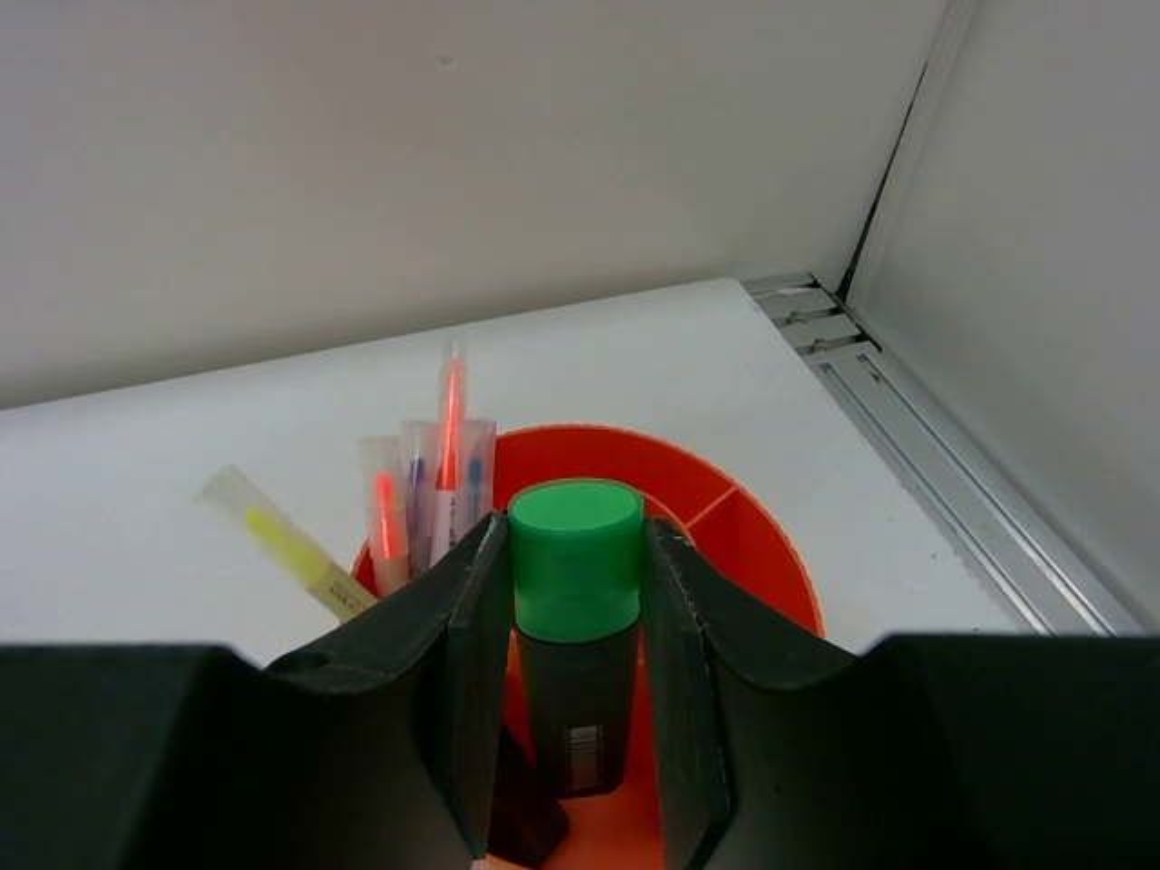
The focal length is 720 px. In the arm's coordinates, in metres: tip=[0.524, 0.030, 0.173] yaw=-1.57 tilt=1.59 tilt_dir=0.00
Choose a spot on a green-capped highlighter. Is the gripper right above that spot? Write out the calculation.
Green-capped highlighter: pixel (575, 544)
Spot straight below the gripper: (573, 531)
Error right in the image ~ -0.001 m
Error up in the image ~ -0.013 m
Image right, in the arm's axes = (cos(yaw), sin(yaw)) = (cos(-1.57), sin(-1.57)) = (0.001, -1.000)
Image up, in the arm's axes = (-sin(yaw), cos(yaw)) = (1.000, 0.001)
Move = error right * image right + error up * image up = -0.001 * (0.001, -1.000) + (-0.013) * (1.000, 0.001) = (-0.013, 0.001) m
Goal = tip + move = (0.524, 0.030) + (-0.013, 0.001) = (0.511, 0.031) m
Distance to move = sqrt((-0.013)**2 + 0.001**2) = 0.013 m
Lined up (within 0.02 m)? 0.013 < 0.02, so yes
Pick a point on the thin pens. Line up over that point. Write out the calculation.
Thin pens: pixel (444, 475)
Spot straight below the gripper: (573, 531)
Error right in the image ~ -0.037 m
Error up in the image ~ 0.055 m
Image right, in the arm's axes = (cos(yaw), sin(yaw)) = (cos(-1.57), sin(-1.57)) = (0.001, -1.000)
Image up, in the arm's axes = (-sin(yaw), cos(yaw)) = (1.000, 0.001)
Move = error right * image right + error up * image up = -0.037 * (0.001, -1.000) + 0.055 * (1.000, 0.001) = (0.055, 0.037) m
Goal = tip + move = (0.524, 0.030) + (0.055, 0.037) = (0.579, 0.067) m
Distance to move = sqrt(0.055**2 + 0.037**2) = 0.066 m
Already lined up (within 0.02 m)? 0.066 >= 0.02, so no
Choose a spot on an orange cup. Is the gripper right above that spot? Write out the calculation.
Orange cup: pixel (753, 544)
Spot straight below the gripper: (573, 531)
Error right in the image ~ 0.068 m
Error up in the image ~ 0.054 m
Image right, in the arm's axes = (cos(yaw), sin(yaw)) = (cos(-1.57), sin(-1.57)) = (0.001, -1.000)
Image up, in the arm's axes = (-sin(yaw), cos(yaw)) = (1.000, 0.001)
Move = error right * image right + error up * image up = 0.068 * (0.001, -1.000) + 0.054 * (1.000, 0.001) = (0.054, -0.068) m
Goal = tip + move = (0.524, 0.030) + (0.054, -0.068) = (0.578, -0.038) m
Distance to move = sqrt(0.054**2 + (-0.068)**2) = 0.087 m
Lined up (within 0.02 m)? 0.087 >= 0.02, so no
